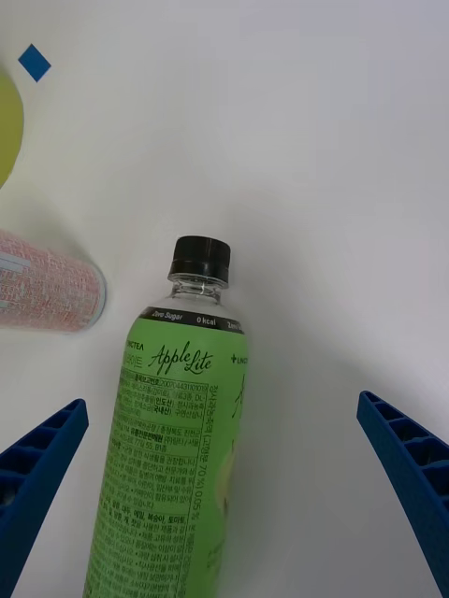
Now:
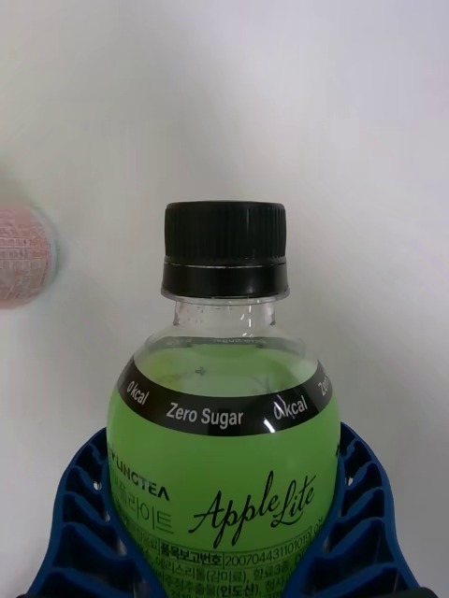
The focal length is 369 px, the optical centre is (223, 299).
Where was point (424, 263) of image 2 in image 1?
[373, 272]
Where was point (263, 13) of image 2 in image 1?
[237, 129]
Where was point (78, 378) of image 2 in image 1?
[113, 389]
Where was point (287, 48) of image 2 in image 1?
[254, 145]
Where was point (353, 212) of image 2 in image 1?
[311, 241]
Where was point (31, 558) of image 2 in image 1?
[65, 562]
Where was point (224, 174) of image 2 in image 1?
[217, 228]
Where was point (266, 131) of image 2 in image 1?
[243, 196]
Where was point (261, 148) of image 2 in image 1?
[241, 207]
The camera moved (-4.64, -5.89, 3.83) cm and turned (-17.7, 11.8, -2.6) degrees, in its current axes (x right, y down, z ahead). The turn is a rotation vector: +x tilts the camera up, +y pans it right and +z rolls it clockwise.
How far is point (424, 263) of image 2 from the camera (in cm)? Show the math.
Match in image 1: (373, 272)
Lens distortion: small
Corrected for the turn = (373, 272) rotated by (17.7, -11.8, 2.6) degrees = (300, 161)
Parallax in x = 300 − 424 = -124 px
Pixels from centre = 300 − 223 = 77 px
Depth = (focal length × move right − pixels from centre × move ahead) / parallax = (369 × (-4.64) − 77 × 3.83) / (-124) = (-1712.16 − 294.91) / (-124) = -2007.07 / (-124) = 16.2 cm
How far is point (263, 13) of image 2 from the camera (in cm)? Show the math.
Match in image 1: (237, 129)
Lens distortion: too large to triangulate
Depth ≈ 15.6 cm
